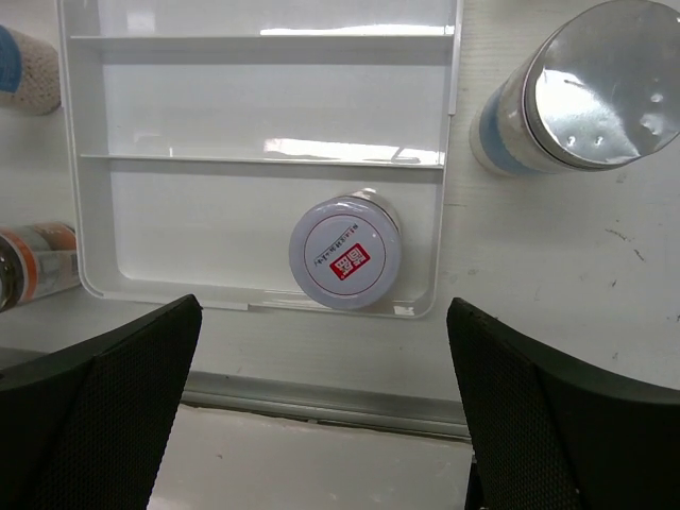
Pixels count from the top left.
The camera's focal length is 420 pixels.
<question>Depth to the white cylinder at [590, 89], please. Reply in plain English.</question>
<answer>Looking through the camera, the white cylinder at [590, 89] is about 148 millimetres away.</answer>
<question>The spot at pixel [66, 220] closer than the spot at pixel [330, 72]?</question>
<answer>No</answer>
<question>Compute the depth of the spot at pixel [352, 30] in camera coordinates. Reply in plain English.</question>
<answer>Relative to the camera, the spot at pixel [352, 30] sits at a depth of 290 millimetres.</answer>
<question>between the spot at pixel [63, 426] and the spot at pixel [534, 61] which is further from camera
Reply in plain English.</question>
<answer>For the spot at pixel [63, 426] versus the spot at pixel [534, 61], the deeper object is the spot at pixel [534, 61].</answer>
